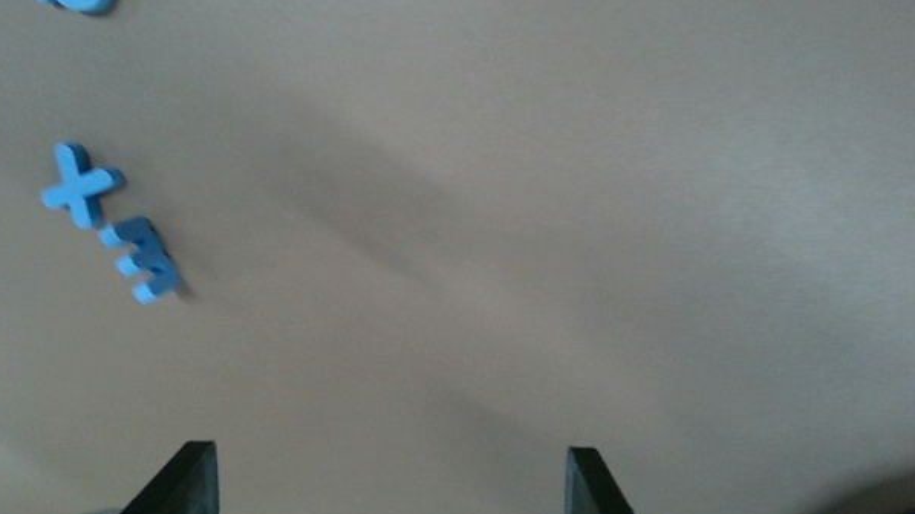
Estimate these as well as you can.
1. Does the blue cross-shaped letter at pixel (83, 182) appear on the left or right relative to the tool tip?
left
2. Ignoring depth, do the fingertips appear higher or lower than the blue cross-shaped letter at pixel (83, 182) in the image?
lower
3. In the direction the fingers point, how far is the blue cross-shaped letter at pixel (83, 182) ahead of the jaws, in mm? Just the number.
106
